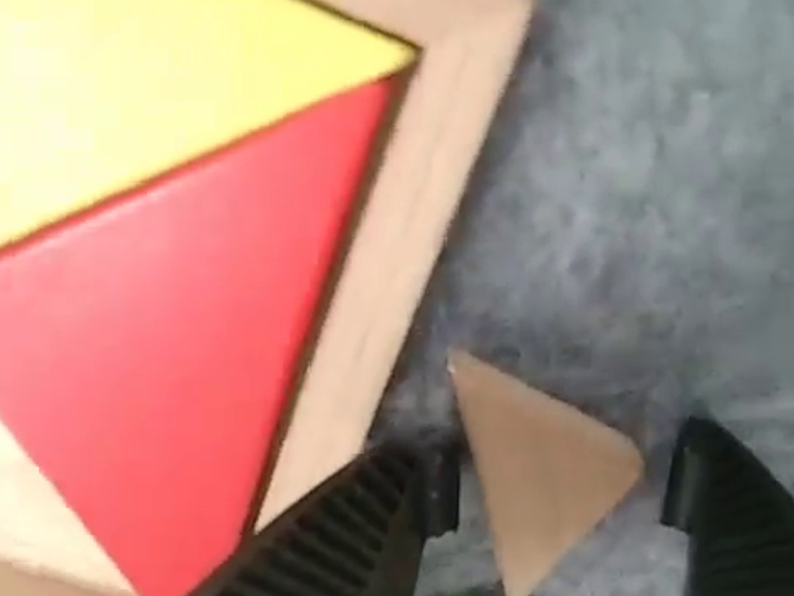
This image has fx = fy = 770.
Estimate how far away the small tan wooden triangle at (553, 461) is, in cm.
11.5
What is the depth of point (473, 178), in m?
0.103
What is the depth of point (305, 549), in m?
0.096
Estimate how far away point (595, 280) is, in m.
0.108
